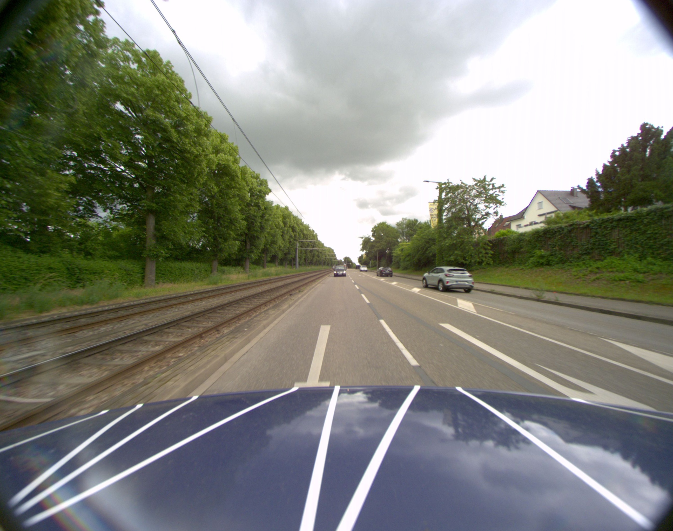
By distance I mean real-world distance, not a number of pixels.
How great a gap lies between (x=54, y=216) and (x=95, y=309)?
18.4 ft

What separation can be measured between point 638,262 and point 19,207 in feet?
93.2

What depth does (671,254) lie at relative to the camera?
34.3 ft

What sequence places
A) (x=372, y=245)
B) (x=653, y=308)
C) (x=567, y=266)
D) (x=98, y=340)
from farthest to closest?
(x=372, y=245)
(x=567, y=266)
(x=653, y=308)
(x=98, y=340)

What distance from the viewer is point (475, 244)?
22.1 meters

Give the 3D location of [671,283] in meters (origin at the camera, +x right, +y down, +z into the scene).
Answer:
(13.85, 0.65, 9.82)

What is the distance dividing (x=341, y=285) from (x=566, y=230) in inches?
632

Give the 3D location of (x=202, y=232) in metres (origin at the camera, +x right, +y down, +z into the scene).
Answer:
(-10.98, -2.86, 19.18)

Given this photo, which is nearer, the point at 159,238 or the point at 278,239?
the point at 159,238

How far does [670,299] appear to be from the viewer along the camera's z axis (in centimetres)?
905

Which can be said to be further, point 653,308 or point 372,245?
point 372,245

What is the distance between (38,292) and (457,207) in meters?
26.3

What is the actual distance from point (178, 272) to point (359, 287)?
1410 cm

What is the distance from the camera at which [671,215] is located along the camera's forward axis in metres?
11.0

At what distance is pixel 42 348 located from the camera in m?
5.31

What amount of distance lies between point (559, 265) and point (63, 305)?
26.1 metres

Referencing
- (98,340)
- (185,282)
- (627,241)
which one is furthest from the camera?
(185,282)

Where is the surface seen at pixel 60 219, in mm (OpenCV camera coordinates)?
(-13680, -2370, 11653)

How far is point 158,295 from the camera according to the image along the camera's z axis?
12604mm

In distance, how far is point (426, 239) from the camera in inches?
1237

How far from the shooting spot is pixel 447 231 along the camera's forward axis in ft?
81.1

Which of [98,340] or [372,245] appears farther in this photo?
[372,245]

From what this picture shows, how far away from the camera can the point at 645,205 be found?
19349 mm
